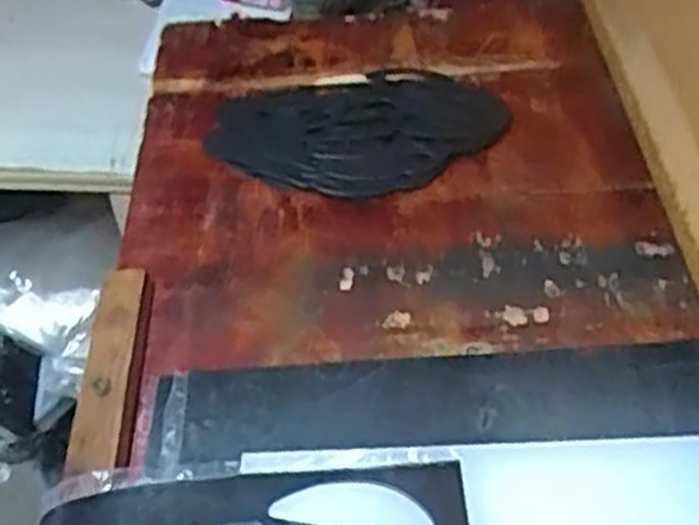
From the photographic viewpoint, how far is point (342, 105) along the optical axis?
83.4 cm

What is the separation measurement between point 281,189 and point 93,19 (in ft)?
2.072

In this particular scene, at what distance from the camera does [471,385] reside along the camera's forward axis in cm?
62.1

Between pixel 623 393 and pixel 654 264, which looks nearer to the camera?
pixel 623 393

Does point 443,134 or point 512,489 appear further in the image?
point 443,134

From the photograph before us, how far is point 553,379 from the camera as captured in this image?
0.612 metres

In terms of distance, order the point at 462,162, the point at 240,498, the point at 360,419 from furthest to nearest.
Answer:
the point at 462,162 > the point at 360,419 > the point at 240,498

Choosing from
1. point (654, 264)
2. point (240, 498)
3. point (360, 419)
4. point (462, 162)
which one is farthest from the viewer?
point (462, 162)

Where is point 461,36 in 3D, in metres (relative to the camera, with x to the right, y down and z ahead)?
(0.109, -0.221, 0.877)

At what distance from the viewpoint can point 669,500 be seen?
0.528 m

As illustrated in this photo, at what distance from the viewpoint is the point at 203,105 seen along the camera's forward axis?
0.862 metres

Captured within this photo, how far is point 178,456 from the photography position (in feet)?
1.936

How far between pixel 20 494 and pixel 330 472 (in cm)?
118.4

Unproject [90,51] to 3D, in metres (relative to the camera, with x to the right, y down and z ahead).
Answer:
(-0.356, -0.290, 1.230)

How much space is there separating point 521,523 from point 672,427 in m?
0.124

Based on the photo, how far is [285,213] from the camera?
754mm

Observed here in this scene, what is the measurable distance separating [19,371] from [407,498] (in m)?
0.974

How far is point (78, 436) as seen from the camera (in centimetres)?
58.9

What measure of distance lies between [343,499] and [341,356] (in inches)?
5.46

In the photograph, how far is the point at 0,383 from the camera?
134.2cm

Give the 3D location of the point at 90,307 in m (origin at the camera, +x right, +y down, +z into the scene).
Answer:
(-0.380, 0.065, 1.315)

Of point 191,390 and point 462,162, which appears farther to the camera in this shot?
point 462,162

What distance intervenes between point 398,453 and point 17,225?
0.992 meters
